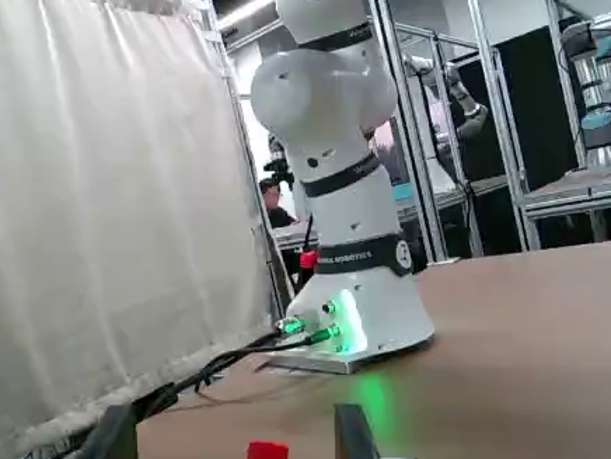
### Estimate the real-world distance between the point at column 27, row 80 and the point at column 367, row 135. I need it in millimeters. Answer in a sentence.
The real-world distance between the point at column 27, row 80 and the point at column 367, row 135 is approximately 953 mm.

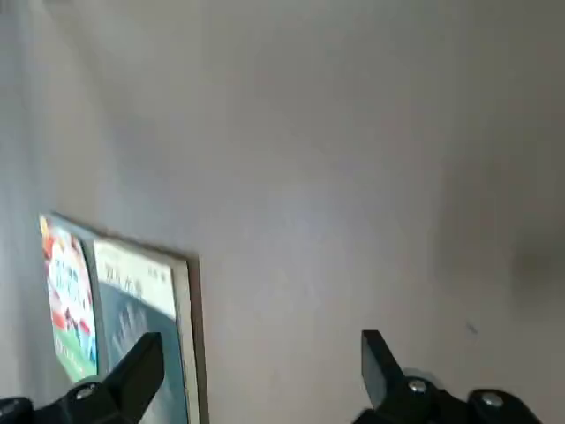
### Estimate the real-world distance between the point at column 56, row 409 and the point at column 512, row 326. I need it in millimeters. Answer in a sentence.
The real-world distance between the point at column 56, row 409 and the point at column 512, row 326 is approximately 187 mm.

